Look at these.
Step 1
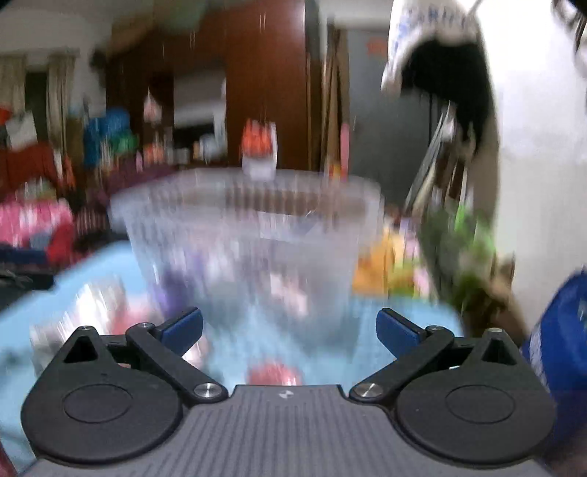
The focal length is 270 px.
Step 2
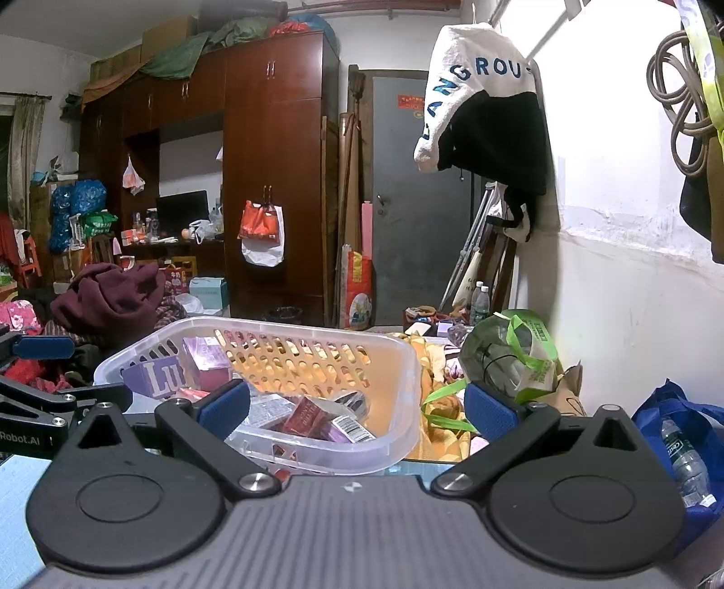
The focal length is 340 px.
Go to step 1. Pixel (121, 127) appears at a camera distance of 8.2 feet.
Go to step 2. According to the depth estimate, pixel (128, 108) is 7.2 feet from the camera.
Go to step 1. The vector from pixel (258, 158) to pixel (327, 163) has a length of 2.1 feet.
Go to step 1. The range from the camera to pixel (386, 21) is 6.3 feet.
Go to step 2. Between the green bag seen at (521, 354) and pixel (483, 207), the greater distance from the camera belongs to pixel (483, 207).
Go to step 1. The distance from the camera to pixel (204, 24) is 6.5 feet.
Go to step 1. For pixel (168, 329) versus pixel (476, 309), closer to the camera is pixel (168, 329).
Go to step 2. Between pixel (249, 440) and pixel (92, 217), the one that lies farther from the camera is pixel (92, 217).
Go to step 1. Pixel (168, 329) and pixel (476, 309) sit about 2.5 feet from each other.
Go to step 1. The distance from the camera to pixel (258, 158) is 7.6 feet.
